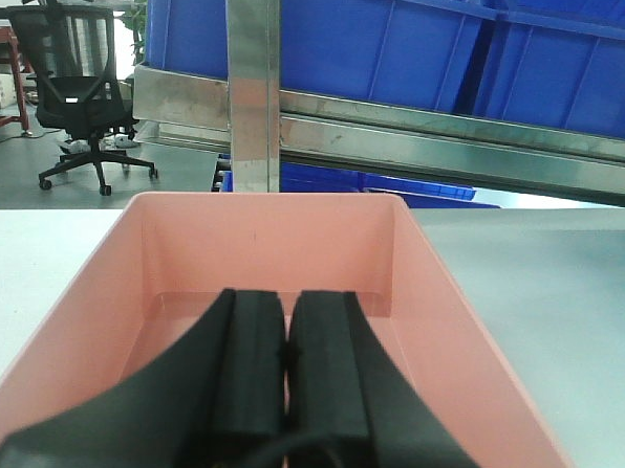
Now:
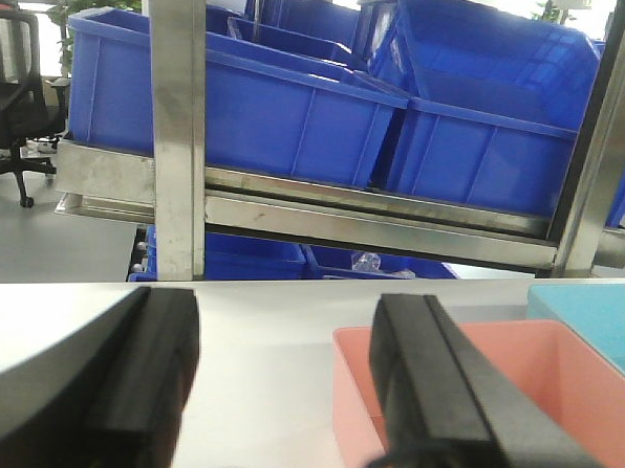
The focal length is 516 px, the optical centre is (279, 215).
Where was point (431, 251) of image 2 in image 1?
[524, 177]
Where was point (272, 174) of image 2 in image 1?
[348, 97]
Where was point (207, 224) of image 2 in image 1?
[282, 148]
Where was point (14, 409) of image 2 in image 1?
on the gripper
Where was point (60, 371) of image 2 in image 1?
on the gripper
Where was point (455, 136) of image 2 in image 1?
[551, 51]
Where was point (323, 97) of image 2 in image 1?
[403, 12]
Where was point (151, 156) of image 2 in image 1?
[225, 79]
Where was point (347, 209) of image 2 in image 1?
[430, 133]
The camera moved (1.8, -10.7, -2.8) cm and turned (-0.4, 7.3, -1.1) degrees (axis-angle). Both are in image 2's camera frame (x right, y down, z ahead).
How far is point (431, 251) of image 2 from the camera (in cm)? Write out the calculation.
Match in image 1: (524, 177)
Lens distortion: small
Corrected for the turn = (524, 177) rotated by (0.4, -7.3, 1.1) degrees = (448, 179)
Parallax in y = 179 - 251 = -72 px
Pixels from centre = 179 - 215 = -36 px
Depth = (focal length * move down - pixels from centre * move ahead) / parallax = (516 * (-10.7) - (-36) * (-2.8)) / (-72) = (-5521.2 - 100.8) / (-72) = -5622 / (-72) = 78.1 cm
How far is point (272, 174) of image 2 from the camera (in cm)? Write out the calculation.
Match in image 1: (348, 97)
Lens distortion: small
Corrected for the turn = (348, 97) rotated by (0.4, -7.3, 1.1) degrees = (284, 95)
Parallax in y = 95 - 174 = -79 px
Pixels from centre = 95 - 215 = -120 px
Depth = (focal length * move down - pixels from centre * move ahead) / parallax = (516 * (-10.7) - (-120) * (-2.8)) / (-79) = (-5521.2 - 336) / (-79) = -5857.2 / (-79) = 74.1 cm
